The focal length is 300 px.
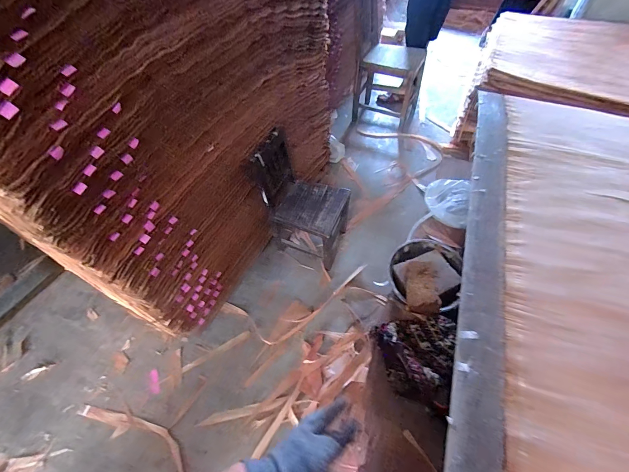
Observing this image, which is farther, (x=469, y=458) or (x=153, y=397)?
(x=153, y=397)

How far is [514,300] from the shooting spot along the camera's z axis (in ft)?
1.894

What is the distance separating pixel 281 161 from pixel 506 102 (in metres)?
0.883

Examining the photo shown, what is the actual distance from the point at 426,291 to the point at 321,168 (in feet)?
4.506

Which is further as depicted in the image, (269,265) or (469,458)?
(269,265)

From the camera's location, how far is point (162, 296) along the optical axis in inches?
41.89

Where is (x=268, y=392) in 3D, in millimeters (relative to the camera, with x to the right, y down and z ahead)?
(-192, 646, 1220)

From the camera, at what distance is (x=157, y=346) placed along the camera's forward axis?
136.0cm

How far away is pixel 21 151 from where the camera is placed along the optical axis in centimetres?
57.2

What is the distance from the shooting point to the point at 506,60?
170.1 centimetres

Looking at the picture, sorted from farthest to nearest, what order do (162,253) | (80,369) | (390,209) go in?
(390,209) → (80,369) → (162,253)

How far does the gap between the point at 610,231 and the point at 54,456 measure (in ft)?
6.172

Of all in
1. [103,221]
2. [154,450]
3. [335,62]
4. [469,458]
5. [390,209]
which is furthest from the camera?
[335,62]

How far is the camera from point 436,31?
85.38 inches

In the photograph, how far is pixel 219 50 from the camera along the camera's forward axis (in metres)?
0.874

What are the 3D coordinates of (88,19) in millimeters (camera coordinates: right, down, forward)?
(-449, -431, 588)

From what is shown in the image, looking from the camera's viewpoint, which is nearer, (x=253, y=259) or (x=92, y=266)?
(x=92, y=266)

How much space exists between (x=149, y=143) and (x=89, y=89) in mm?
187

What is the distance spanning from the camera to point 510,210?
27.62 inches

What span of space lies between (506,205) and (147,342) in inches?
59.77

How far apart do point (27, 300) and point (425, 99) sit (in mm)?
3003

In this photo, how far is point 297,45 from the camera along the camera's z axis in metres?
1.199

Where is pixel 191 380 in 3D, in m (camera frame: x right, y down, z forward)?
(-0.526, 0.619, 1.265)
